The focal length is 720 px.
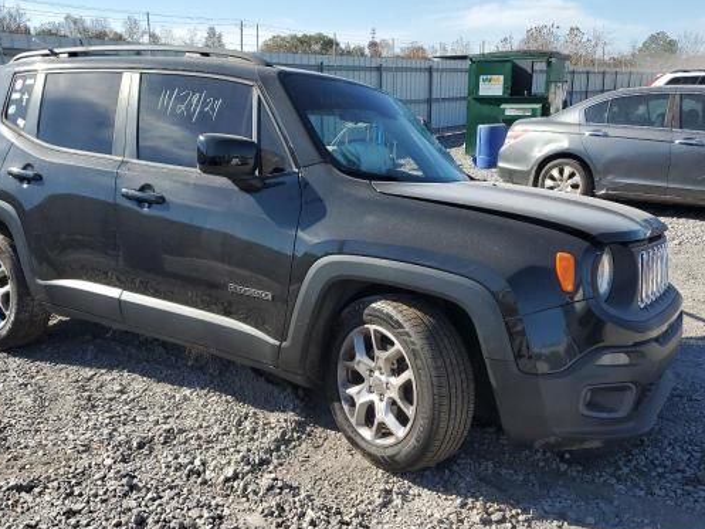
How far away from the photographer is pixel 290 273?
10.9ft

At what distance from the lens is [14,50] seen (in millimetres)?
12092

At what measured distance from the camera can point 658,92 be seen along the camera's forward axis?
9.43m

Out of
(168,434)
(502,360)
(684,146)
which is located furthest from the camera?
(684,146)

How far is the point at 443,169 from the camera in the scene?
404cm

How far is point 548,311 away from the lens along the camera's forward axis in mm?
2872

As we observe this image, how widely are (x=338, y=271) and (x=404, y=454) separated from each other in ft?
2.80

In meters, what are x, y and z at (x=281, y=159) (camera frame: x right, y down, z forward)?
(-0.34, -0.50, 3.46)

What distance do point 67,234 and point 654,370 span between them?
3156 millimetres

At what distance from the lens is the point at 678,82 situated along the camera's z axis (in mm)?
13496

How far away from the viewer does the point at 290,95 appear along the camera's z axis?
357 cm

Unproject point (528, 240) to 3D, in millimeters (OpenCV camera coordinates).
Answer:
(712, -97, 2949)

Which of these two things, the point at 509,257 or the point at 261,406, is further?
the point at 261,406

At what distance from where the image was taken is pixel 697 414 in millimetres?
3953

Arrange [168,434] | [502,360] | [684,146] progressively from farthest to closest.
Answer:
[684,146], [168,434], [502,360]

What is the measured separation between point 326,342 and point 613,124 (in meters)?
7.49

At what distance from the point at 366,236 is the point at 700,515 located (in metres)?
1.84

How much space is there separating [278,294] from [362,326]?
44cm

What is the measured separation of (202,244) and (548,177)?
7.29m

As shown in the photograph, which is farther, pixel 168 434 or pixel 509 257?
pixel 168 434

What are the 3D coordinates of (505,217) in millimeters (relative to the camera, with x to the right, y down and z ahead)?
(644, -196, 3059)

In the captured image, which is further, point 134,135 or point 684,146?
point 684,146

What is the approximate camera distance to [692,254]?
7.70 metres
